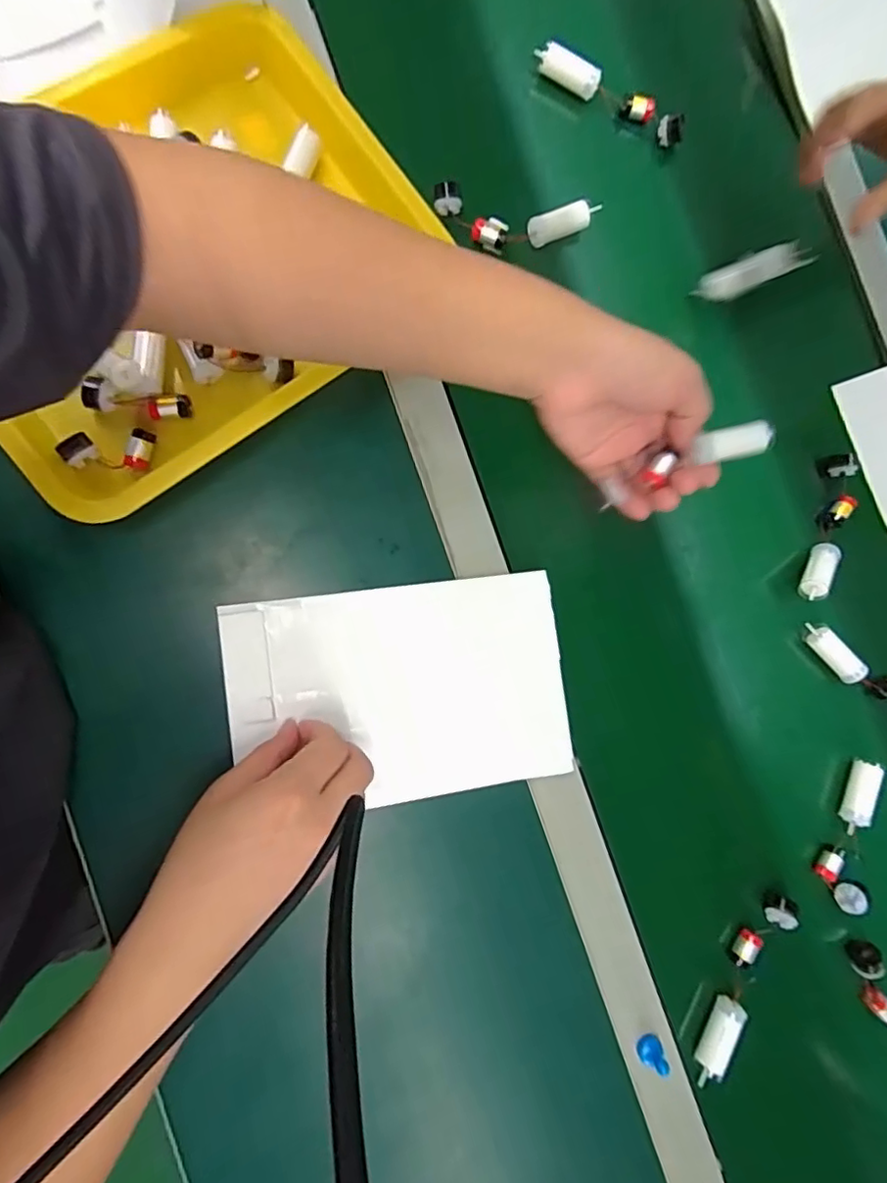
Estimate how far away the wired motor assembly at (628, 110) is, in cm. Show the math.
Edges: (534, 51), (682, 137)
True size ≈ 14.5 cm
Size in pixels = √((682 − 534)² + (137 − 51)²) = 171 px
Focal length ≈ 570 px
Depth = focal length × true size / size in pixels = 570 × 14.5 / 171 = 48.3 cm
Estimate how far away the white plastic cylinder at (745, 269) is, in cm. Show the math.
Edges: (697, 297), (802, 249)
True size ≈ 9.1 cm
Size in pixels = √((802 − 697)² + (297 − 249)²) = 115 px
Depth = focal length × true size / size in pixels = 570 × 9.1 / 115 = 45.1 cm
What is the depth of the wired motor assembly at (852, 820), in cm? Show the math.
Edges: (859, 759), (840, 908)
True size ≈ 12.2 cm
Size in pixels = √((859 − 840)² + (908 − 759)²) = 150 px
Depth = focal length × true size / size in pixels = 570 × 12.2 / 150 = 46.4 cm
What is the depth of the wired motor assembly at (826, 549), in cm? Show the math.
Edges: (842, 454), (819, 601)
True size ≈ 12.5 cm
Size in pixels = √((842 − 819)² + (601 − 454)²) = 149 px
Depth = focal length × true size / size in pixels = 570 × 12.5 / 149 = 47.8 cm
